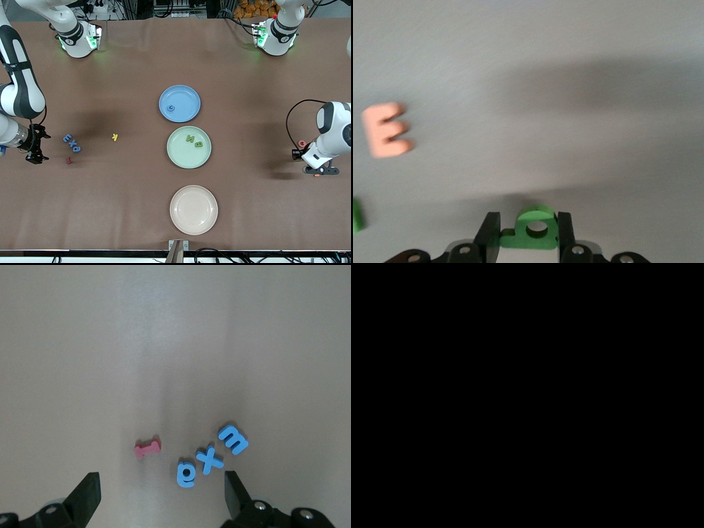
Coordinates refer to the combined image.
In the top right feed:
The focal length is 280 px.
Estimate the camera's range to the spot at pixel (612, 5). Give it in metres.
About 0.156 metres

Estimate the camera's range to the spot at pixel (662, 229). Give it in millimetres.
About 177 millimetres

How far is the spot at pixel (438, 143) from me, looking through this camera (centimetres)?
About 18.0 centimetres

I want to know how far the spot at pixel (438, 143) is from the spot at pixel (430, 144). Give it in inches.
About 0.2 inches

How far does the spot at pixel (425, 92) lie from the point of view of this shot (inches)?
About 6.9 inches

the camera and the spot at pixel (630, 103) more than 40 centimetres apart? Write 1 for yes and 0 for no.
0

